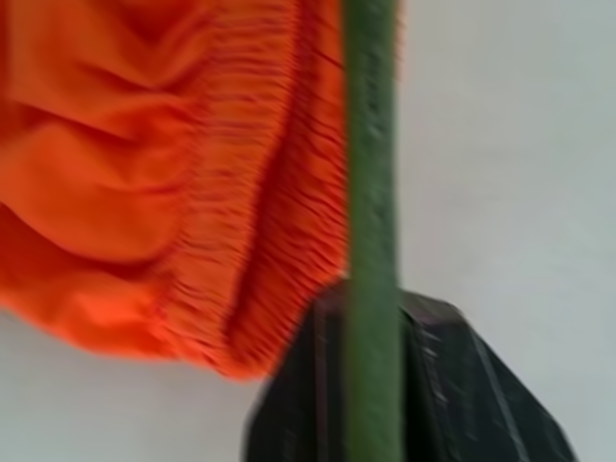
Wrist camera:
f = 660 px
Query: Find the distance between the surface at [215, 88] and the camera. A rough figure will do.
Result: Around 0.12 m
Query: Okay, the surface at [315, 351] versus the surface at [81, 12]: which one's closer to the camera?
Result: The surface at [315, 351]
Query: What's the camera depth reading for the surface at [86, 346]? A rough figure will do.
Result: Around 0.14 m
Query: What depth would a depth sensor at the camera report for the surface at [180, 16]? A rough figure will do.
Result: Around 0.13 m
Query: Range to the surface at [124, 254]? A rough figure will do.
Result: Around 0.14 m
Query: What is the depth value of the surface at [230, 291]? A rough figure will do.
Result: Around 0.13 m
